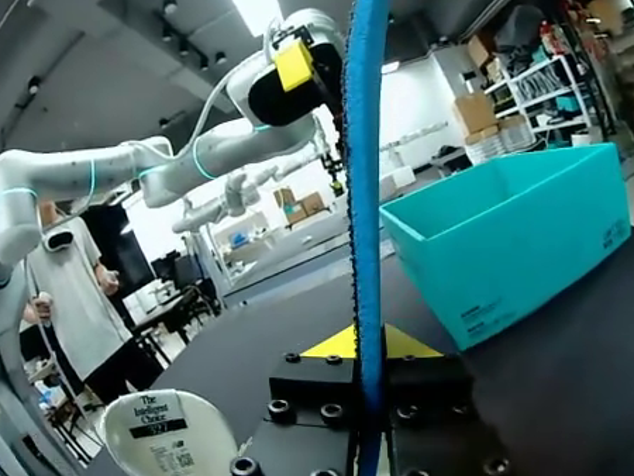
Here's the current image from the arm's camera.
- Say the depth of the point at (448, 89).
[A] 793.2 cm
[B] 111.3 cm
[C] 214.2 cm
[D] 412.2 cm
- [D]
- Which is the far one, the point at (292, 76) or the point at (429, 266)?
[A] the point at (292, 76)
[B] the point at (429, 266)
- [B]
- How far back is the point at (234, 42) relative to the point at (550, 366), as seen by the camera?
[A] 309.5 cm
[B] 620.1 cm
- [A]
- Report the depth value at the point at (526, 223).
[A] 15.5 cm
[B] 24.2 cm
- [B]
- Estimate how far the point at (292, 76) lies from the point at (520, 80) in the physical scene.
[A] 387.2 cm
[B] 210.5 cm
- [A]
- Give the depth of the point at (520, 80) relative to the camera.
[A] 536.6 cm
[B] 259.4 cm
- [B]
